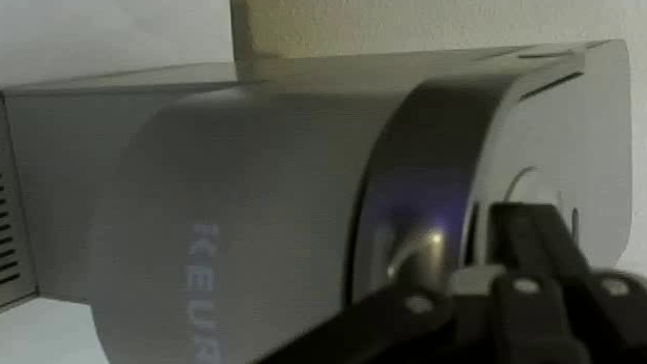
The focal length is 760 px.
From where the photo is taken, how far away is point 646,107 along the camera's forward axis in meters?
0.67

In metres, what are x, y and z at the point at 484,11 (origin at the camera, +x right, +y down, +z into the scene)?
(0.159, -0.168, 0.738)

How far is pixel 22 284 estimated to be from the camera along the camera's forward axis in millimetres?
427

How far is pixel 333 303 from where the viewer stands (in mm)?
188

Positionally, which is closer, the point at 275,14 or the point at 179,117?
the point at 179,117

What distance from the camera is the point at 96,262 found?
0.773ft

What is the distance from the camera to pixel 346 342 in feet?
0.36

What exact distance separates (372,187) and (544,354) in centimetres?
8.8

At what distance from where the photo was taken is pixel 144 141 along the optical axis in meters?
0.24

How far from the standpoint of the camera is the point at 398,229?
0.18 m

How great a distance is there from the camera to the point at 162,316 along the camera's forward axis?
22.5 cm

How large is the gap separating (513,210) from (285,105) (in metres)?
0.08

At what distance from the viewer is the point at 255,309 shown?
204 mm

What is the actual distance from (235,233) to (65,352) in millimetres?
322

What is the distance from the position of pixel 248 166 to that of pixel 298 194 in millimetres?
20

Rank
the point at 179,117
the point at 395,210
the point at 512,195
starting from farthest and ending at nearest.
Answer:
the point at 179,117, the point at 512,195, the point at 395,210

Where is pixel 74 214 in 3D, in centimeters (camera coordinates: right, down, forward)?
(-12.4, 1.6, 39.7)

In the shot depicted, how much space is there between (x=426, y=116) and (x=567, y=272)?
0.07 meters

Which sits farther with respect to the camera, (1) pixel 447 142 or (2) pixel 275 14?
(2) pixel 275 14

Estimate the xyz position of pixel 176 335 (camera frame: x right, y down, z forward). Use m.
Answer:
(-0.042, 0.044, 0.225)

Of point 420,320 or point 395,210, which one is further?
point 395,210

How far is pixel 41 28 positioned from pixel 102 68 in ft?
0.16

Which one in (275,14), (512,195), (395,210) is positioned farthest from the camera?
(275,14)
